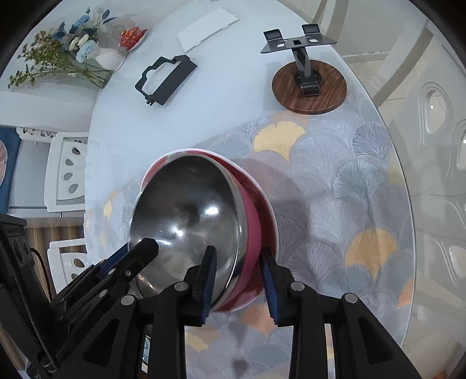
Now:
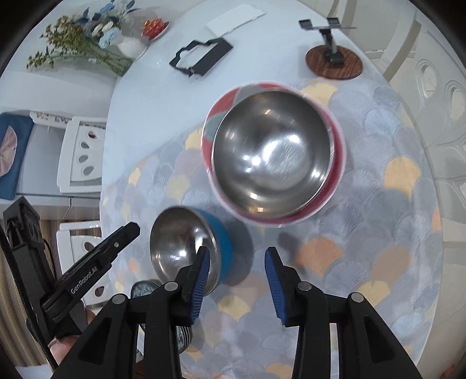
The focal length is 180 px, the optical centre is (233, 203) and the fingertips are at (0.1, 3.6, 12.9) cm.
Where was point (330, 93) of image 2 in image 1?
[294, 138]
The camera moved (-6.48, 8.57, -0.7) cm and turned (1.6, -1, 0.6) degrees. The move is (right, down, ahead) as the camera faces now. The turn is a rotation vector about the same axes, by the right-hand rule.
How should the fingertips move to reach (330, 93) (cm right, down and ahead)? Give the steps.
Same point in image 1: (294, 138)
Lens distortion: too large to triangulate
Depth by eye ≈ 18.9 cm
Right of the camera ≈ 13.6 cm
Down from the camera ≈ -15.4 cm
From the fingertips = (right, down, depth) − fingertips = (13.6, -15.4, 18.9) − (0.1, 3.6, 12.9) = (13.5, -19.0, 6.0) cm
Is that point where the fingertips would close? no
